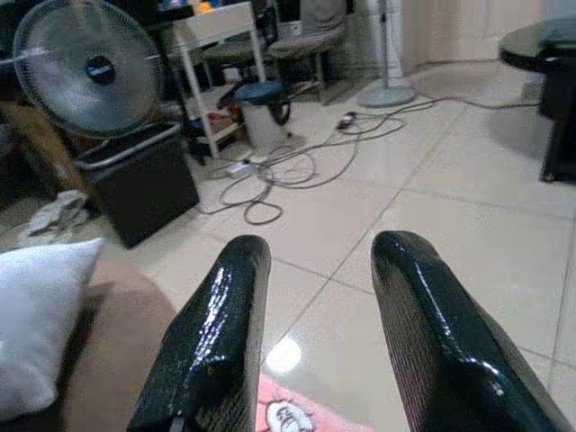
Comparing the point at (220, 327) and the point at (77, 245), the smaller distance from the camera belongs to the point at (220, 327).
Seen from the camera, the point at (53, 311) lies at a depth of 18.3 inches.
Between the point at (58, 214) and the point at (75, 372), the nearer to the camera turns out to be the point at (75, 372).
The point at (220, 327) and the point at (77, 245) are 23.1 inches apart.
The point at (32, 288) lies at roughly 18.2 inches from the camera.
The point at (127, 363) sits 19.7 inches from the camera.
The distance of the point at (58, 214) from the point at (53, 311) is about 49.4 inches.
